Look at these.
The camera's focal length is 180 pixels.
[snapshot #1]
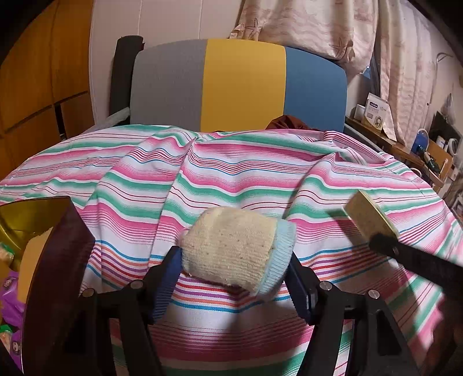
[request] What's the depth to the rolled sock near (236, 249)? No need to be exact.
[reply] About 10 centimetres
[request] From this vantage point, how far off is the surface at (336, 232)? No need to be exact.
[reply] About 17 centimetres
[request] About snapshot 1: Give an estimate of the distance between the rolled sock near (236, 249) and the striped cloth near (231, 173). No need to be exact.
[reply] About 16 centimetres
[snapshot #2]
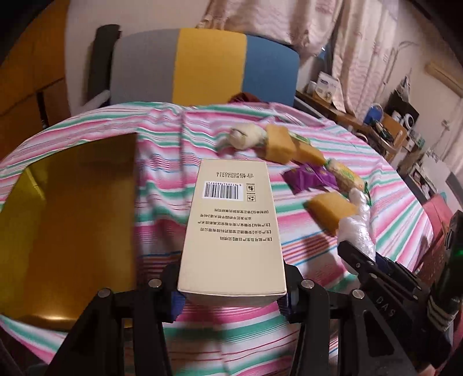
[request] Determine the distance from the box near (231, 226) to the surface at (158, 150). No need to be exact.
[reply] About 25 centimetres
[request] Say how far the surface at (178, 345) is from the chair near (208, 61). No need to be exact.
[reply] About 108 centimetres
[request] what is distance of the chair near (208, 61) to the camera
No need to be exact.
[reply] About 73 centimetres
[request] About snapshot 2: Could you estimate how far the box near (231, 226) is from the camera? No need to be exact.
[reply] About 9 centimetres
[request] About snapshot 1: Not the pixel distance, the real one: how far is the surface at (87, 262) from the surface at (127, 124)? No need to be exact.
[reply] About 86 centimetres
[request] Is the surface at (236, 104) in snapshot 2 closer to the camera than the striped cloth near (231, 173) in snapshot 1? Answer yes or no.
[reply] No
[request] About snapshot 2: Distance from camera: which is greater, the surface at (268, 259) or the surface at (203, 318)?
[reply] The surface at (203, 318)
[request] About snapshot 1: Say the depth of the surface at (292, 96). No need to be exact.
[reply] About 69 centimetres
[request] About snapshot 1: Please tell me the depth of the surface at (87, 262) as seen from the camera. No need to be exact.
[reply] About 11 centimetres
